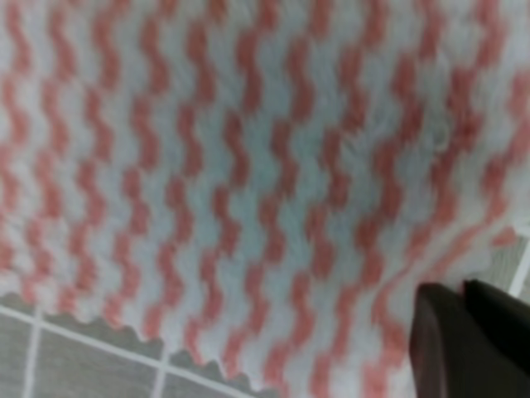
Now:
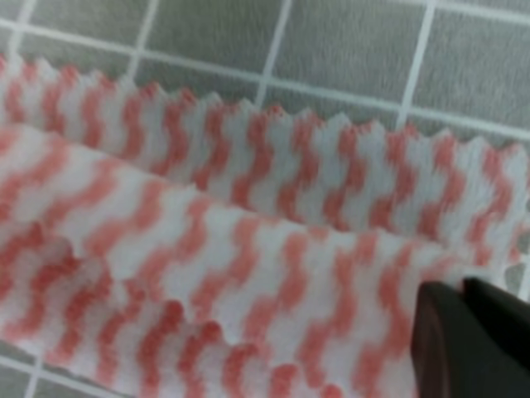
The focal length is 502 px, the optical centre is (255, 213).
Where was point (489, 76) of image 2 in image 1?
out of view
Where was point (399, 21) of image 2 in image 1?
out of view
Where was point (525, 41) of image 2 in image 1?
out of view
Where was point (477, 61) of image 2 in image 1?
out of view
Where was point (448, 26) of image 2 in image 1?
out of view
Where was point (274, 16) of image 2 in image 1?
out of view
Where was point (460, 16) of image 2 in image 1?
out of view
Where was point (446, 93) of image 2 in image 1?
out of view
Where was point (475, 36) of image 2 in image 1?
out of view
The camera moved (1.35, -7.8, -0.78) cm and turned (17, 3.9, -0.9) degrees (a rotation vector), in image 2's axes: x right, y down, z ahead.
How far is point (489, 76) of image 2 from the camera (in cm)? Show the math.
Match in image 1: out of view, so can't triangulate
Depth ≈ 17.6 cm
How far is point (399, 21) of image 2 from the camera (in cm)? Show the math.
Match in image 1: out of view, so can't triangulate
Depth ≈ 18.5 cm
